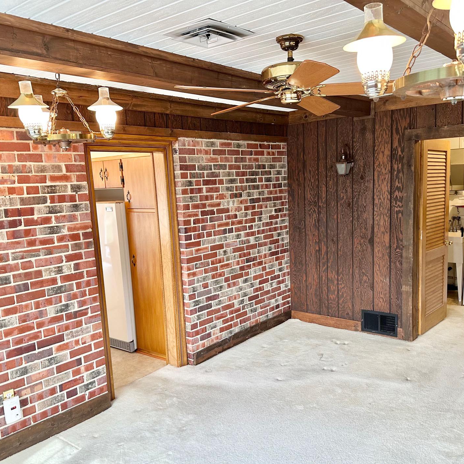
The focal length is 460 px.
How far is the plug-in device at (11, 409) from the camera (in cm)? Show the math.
Edges: (9, 390), (13, 422)
Real size ≈ 21.7 cm
Size in the image = √((13 − 9)² + (422 − 390)²) = 32 px
Distance = focal length × real size ÷ size in the image = 460 × 21.7 ÷ 32 = 311.9 cm
